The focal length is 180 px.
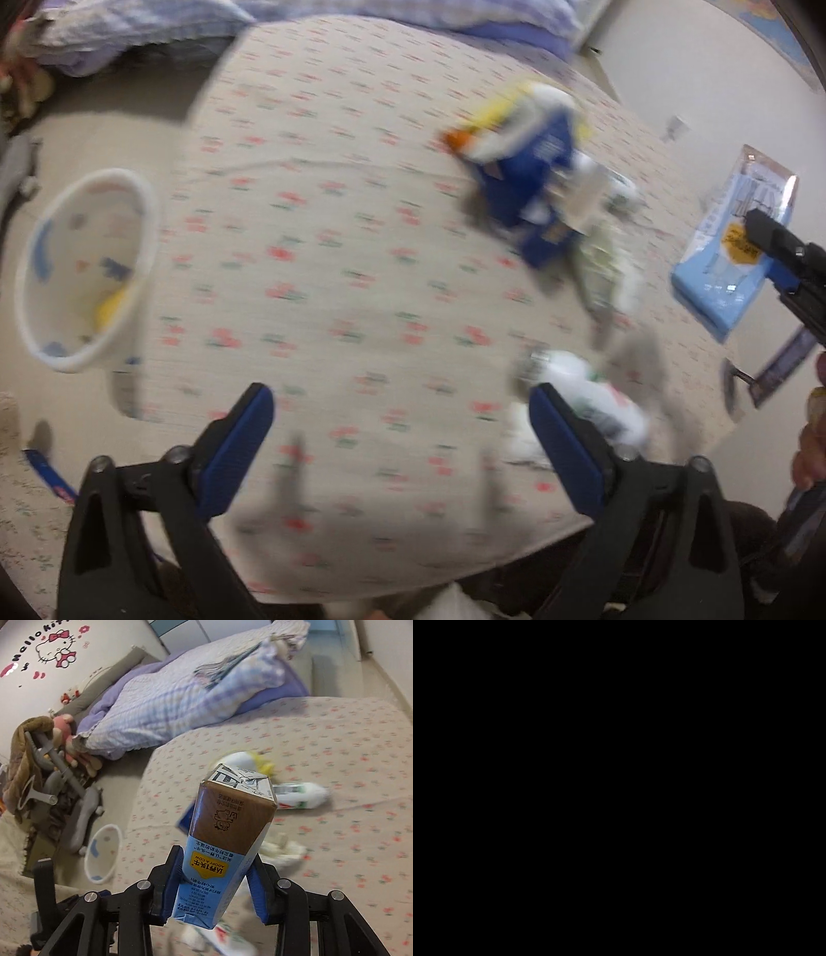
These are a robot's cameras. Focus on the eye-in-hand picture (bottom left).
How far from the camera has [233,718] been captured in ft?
1.568

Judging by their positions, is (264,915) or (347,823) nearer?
(264,915)

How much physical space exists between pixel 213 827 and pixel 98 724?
1.441 metres

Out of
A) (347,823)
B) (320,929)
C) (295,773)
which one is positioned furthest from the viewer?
(295,773)

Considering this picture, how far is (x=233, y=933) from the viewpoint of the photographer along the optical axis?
0.172 meters

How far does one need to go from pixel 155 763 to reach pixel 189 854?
49.7cm

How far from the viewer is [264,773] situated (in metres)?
0.275

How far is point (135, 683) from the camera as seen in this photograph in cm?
125.6

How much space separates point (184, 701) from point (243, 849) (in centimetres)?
56.8

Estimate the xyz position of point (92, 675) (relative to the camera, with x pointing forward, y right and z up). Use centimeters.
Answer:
(152.4, -130.5, 132.2)

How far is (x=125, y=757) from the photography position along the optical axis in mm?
1536

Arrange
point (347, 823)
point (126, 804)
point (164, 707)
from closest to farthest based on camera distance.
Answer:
point (347, 823)
point (164, 707)
point (126, 804)

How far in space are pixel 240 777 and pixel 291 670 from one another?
446mm

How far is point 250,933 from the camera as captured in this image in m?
0.179

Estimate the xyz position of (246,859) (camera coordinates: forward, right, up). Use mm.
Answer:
(83, 19, -34)

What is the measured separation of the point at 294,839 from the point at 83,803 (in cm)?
146.4

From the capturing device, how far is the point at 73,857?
3.601 ft

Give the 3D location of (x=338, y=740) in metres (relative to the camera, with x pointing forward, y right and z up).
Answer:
(0.290, 0.262, 0.102)

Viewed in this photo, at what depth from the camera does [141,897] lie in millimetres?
64

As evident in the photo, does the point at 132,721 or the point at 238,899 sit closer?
the point at 238,899

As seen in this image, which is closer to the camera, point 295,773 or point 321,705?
point 295,773

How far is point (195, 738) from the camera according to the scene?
0.506 meters

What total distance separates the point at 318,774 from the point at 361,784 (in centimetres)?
8.0
